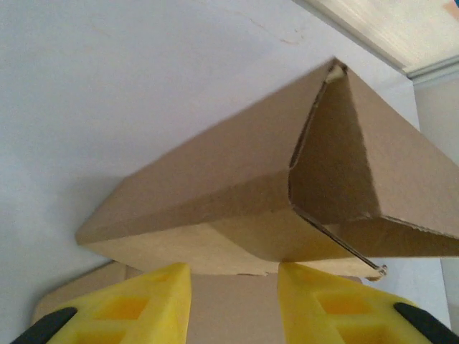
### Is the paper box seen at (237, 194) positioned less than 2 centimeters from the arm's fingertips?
No.

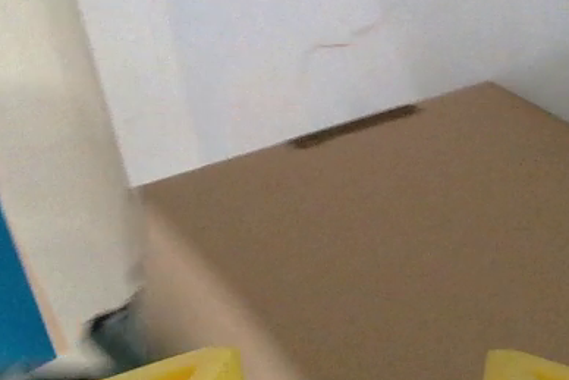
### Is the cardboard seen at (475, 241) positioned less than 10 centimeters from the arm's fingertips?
Yes.

